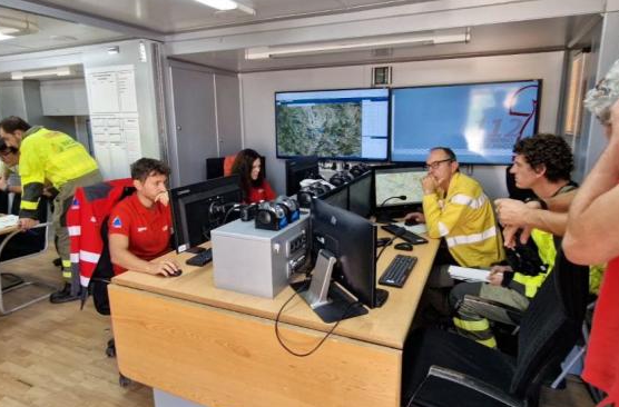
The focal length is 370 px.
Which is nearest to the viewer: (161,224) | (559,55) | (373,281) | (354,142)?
(373,281)

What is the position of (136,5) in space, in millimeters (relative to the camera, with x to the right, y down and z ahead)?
(-1288, -1479, 2673)

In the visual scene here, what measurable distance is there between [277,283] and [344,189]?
2.77 feet

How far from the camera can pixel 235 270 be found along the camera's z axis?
5.34ft

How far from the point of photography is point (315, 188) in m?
2.17

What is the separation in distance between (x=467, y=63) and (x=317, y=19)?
5.54 ft

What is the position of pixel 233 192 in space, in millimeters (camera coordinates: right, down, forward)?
(-466, -68, 2243)

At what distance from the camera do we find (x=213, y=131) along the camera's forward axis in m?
4.34

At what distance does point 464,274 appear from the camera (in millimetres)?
2025

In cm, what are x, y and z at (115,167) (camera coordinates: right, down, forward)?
(-209, -39, 393)

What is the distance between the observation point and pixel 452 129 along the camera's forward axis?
3.78m

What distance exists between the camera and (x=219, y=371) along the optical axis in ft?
5.37

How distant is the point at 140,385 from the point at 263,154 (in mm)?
3129

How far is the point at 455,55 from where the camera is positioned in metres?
3.66

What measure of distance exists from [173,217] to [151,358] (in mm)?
685

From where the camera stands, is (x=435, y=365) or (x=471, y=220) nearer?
(x=435, y=365)

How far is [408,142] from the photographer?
4.00 metres

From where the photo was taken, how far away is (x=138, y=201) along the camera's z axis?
2235mm

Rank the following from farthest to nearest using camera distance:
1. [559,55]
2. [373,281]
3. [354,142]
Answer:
[354,142]
[559,55]
[373,281]

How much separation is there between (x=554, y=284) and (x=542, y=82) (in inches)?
119

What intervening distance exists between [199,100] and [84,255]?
239cm

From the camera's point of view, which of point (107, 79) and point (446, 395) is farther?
point (107, 79)

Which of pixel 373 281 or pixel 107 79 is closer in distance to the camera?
pixel 373 281
